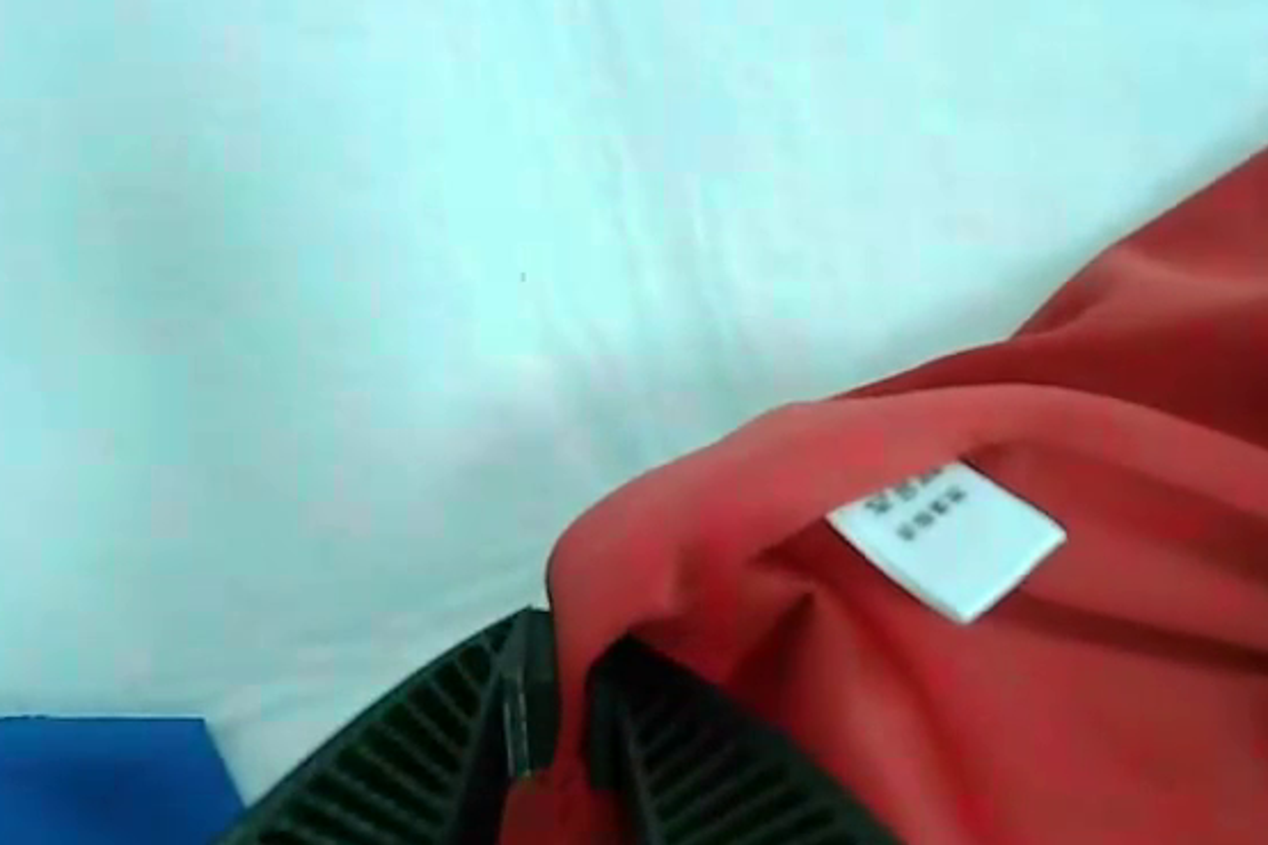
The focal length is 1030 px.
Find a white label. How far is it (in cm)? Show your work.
Pixel: (946, 536)
Edges: (898, 586), (988, 478)
Apparent size = √((988 - 898)² + (586 - 478)²) = 141 px
Physical size ≈ 1.8 cm
Depth = focal length · physical size / apparent size = 1030 · 1.8 / 141 = 13.1 cm
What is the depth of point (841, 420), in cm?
13.5
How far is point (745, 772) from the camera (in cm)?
9.9
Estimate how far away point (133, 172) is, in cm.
18.3
